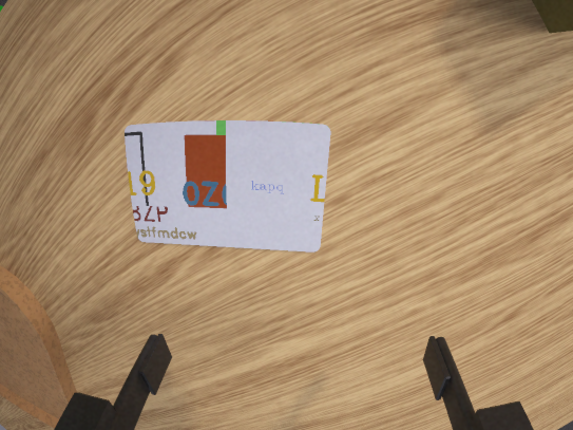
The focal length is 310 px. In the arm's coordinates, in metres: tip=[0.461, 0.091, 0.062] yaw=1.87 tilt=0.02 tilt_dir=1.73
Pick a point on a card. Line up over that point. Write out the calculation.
Card: at (229, 183)
Going straight down, the gripper lands at: (297, 279)
Error right in the image ≈ -0.025 m
Error up in the image ≈ 0.047 m
Image right, in the arm's axes = (cos(yaw), sin(yaw)) = (cos(1.87), sin(1.87)) = (-0.295, 0.956)
Image up, in the arm's axes = (-sin(yaw), cos(yaw)) = (-0.956, -0.295)
Move = error right · image right + error up · image up = -0.025 · (-0.295, 0.956) + 0.047 · (-0.956, -0.295) = (-0.038, -0.038) m
Target = tip + move = (0.461, 0.091) + (-0.038, -0.038) = (0.423, 0.053) m
Length of the move = √((-0.038)² + (-0.038)²) = 0.054 m
Lined up already (within 0.02 m)? 0.054 ≥ 0.02, so no
